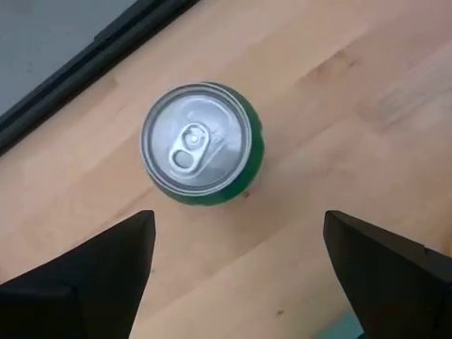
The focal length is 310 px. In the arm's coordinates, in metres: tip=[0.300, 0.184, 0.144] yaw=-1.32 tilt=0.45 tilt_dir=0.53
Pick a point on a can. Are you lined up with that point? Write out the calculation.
Can: pixel (202, 144)
Going straight down, the gripper lands at: (253, 208)
Gap right in the image ~ -0.021 m
Gap up in the image ~ 0.035 m
Image right, in the arm's axes = (cos(yaw), sin(yaw)) = (cos(-1.32), sin(-1.32)) = (0.248, -0.969)
Image up, in the arm's axes = (-sin(yaw), cos(yaw)) = (0.969, 0.248)
Move = gap right * image right + gap up * image up = -0.021 * (0.248, -0.969) + 0.035 * (0.969, 0.248) = (0.029, 0.029) m
Target = tip + move = (0.300, 0.184) + (0.029, 0.029) = (0.329, 0.213) m
Length of the move = sqrt(0.029**2 + 0.029**2) = 0.041 m
Lined up (within 0.02 m)? 0.041 >= 0.02, so no
